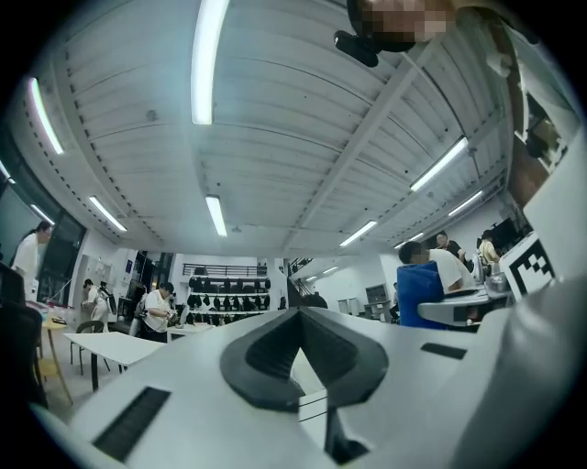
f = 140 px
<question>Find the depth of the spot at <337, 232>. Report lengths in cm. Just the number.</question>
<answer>359.5</answer>
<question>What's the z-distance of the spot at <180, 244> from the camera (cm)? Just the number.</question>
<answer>334.0</answer>
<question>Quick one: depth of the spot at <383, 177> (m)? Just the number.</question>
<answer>2.015</answer>
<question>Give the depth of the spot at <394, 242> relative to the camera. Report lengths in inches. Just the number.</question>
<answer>170.5</answer>
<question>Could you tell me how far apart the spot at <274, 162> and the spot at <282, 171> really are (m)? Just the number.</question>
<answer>0.183</answer>
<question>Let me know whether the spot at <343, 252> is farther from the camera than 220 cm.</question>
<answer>yes</answer>
